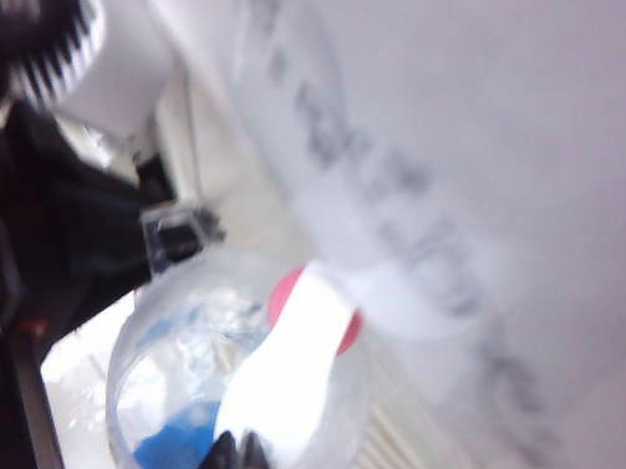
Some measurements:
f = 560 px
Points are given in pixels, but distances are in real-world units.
Query: Estimate the distance that separates the spot at (29, 250) and the spot at (85, 358). No need to be exact. Answer in a sentence.
Result: The direct distance between the spot at (29, 250) and the spot at (85, 358) works out to 756 mm.
Query: Estimate the distance that separates the spot at (100, 132) and the spot at (140, 255). No need to be exact. Answer in a sentence.
Result: The direct distance between the spot at (100, 132) and the spot at (140, 255) works out to 68 mm.
Query: Estimate the distance that separates the spot at (244, 62) and the spot at (566, 340). No need to be exact. Answer in a sentence.
Result: The direct distance between the spot at (244, 62) and the spot at (566, 340) works out to 66 mm.
Query: Okay, the spot at (140, 255) versus the spot at (411, 83): which one's closer to the camera? Answer in a sentence.
Result: Between the spot at (140, 255) and the spot at (411, 83), the one more in the foreground is the spot at (411, 83).
Query: Distance from camera: which is greater, the spot at (244, 62) or the spot at (566, 340)? Answer in a sentence.
Result: As for the spot at (244, 62) and the spot at (566, 340), the farther away is the spot at (244, 62).
